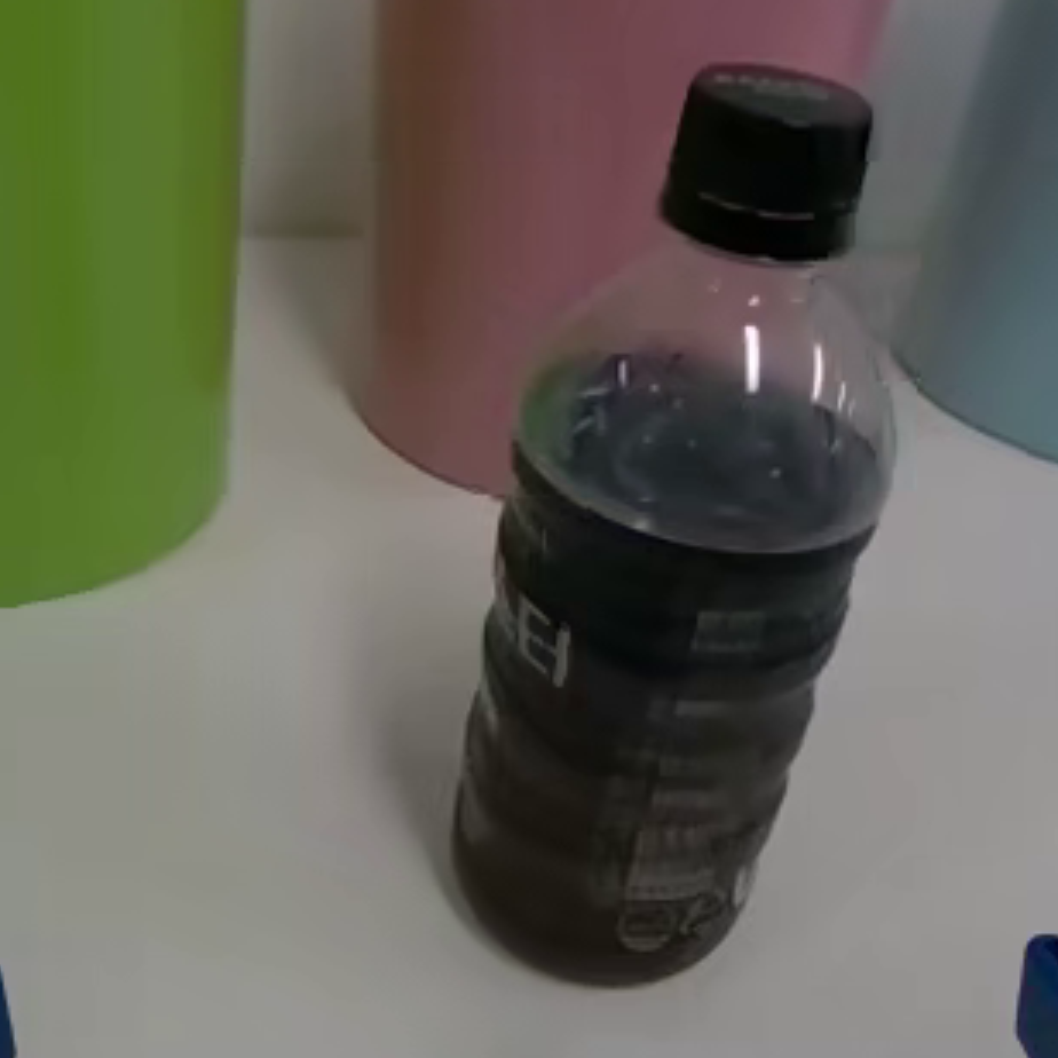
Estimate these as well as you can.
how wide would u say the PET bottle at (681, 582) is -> 6.3 cm.
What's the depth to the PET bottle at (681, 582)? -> 22.6 cm.
